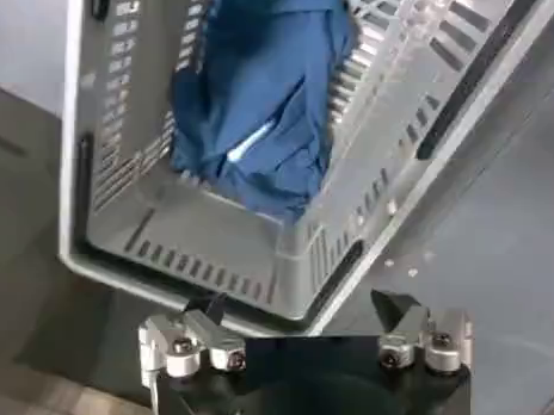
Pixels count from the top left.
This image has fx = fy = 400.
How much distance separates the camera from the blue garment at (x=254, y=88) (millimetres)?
Roughly 443 mm from the viewpoint.
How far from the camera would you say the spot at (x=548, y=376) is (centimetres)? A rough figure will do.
It's about 72 cm away.
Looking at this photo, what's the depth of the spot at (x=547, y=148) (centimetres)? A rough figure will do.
Somewhere near 49 cm.
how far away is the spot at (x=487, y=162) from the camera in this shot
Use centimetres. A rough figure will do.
Roughly 51 cm from the viewpoint.
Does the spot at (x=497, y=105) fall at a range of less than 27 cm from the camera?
No
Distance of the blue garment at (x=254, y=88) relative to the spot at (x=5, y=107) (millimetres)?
I'd say 334 mm.
